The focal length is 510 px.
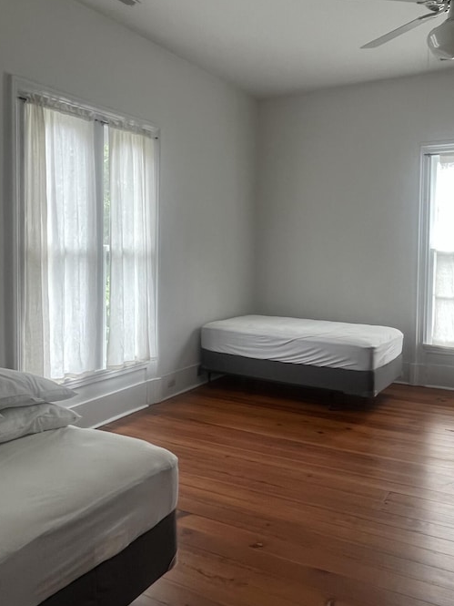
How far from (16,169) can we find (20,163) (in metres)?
0.05

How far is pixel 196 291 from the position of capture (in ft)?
16.6

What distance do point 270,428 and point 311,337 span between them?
0.95 m

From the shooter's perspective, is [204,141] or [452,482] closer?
[452,482]

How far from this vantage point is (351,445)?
3635 millimetres

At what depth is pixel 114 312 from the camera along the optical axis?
13.2ft

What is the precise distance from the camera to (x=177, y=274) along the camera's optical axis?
476 centimetres

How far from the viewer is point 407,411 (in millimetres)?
4375

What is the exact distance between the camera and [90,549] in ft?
5.36

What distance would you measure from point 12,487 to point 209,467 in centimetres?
172

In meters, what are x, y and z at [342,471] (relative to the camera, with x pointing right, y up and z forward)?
(0.72, -1.04, 3.20)

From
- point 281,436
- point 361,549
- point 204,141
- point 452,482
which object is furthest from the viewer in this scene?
point 204,141

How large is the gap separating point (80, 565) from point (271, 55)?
4263 millimetres

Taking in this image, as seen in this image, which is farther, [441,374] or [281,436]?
[441,374]

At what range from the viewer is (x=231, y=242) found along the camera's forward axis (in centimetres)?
556

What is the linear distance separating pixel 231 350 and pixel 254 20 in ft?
9.26

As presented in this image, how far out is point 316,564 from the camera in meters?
2.27

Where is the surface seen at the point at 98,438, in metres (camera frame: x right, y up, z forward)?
(-0.53, -0.56, 2.16)

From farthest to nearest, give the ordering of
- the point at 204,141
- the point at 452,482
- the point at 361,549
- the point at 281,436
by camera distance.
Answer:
the point at 204,141, the point at 281,436, the point at 452,482, the point at 361,549

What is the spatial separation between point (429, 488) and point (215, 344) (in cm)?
250

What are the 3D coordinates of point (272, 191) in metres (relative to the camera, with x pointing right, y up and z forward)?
(0.53, 1.28, 5.88)

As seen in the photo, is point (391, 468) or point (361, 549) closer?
point (361, 549)

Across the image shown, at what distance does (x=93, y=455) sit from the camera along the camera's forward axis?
197cm
